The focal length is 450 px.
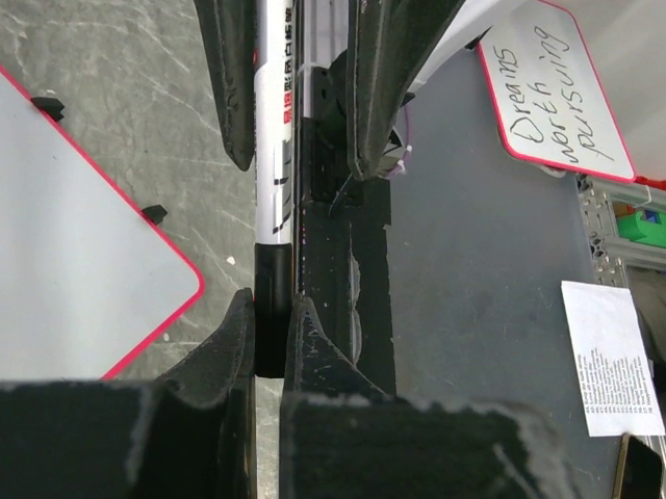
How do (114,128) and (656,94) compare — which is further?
(656,94)

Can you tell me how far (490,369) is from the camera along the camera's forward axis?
0.594 m

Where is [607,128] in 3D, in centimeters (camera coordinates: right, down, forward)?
(50.1, -22.2, 85.5)

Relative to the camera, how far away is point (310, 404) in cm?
3.4

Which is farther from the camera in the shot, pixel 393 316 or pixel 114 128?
pixel 393 316

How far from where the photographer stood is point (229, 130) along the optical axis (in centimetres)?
11.9

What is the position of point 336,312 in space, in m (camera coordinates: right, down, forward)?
(0.003, 0.073, 0.523)

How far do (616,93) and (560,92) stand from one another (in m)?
0.623

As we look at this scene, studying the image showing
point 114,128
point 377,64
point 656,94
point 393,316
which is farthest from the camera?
point 656,94

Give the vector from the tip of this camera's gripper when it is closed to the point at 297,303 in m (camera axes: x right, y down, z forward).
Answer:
(0.006, -0.003, -0.017)

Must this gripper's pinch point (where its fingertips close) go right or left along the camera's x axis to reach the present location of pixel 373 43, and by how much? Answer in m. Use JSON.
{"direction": "right", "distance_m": 0.026}

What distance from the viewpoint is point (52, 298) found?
0.315 metres

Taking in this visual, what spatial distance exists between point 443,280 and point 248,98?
0.522m

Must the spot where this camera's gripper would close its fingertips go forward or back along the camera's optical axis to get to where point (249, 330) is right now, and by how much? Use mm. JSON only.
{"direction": "back", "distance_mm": 39}

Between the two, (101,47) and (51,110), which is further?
(101,47)

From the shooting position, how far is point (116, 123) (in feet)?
1.573

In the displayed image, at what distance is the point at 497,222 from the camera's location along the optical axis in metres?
0.683

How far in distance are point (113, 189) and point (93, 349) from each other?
0.181 m

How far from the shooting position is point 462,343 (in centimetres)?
58.7

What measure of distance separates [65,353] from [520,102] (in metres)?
0.754

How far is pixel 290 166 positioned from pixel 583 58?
3.321ft

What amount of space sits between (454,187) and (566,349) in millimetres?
282

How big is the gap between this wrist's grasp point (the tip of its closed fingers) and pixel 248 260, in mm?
359

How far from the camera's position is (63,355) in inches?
11.69

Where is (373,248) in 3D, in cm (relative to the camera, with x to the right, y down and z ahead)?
(4.9, -0.1, 57.0)

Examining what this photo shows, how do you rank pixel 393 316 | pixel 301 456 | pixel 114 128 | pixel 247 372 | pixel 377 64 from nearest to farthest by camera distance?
pixel 301 456, pixel 247 372, pixel 377 64, pixel 114 128, pixel 393 316

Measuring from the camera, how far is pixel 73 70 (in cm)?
47.7
